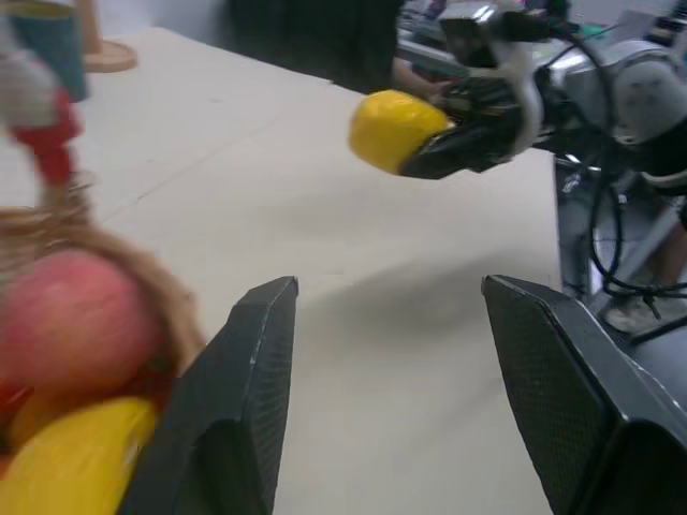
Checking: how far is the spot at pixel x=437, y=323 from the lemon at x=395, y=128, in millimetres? 153
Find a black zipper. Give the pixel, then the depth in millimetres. not in frame
